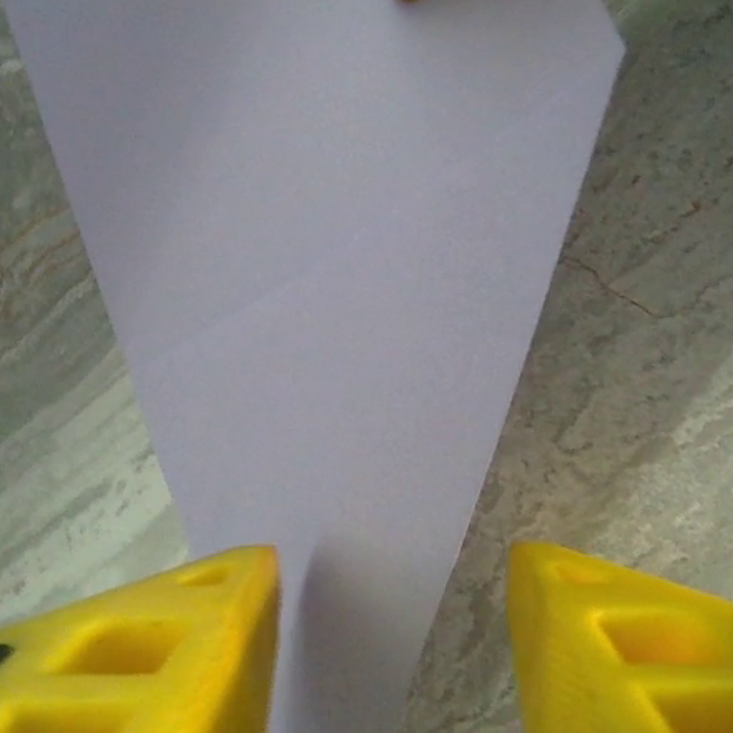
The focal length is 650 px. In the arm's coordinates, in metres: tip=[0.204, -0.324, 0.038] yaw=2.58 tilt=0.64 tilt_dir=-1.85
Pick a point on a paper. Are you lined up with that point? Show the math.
Paper: at (323, 175)
Going straight down, the gripper lands at: (389, 580)
Error right in the picture ≈ -0.007 m
Error up in the picture ≈ 0.058 m
Picture right, in the arm's axes = (cos(yaw), sin(yaw)) = (cos(2.58), sin(2.58)) = (-0.846, 0.533)
Picture up, in the arm's axes = (-sin(yaw), cos(yaw)) = (-0.533, -0.846)
Move = error right × picture right + error up × picture up = -0.007 × (-0.846, 0.533) + 0.058 × (-0.533, -0.846) = (-0.025, -0.053) m
Target = tip + move = (0.204, -0.324) + (-0.025, -0.053) = (0.179, -0.377) m
Distance to move = √((-0.025)² + (-0.053)²) = 0.059 m
Lined up (within 0.02 m)? 0.059 ≥ 0.02, so no
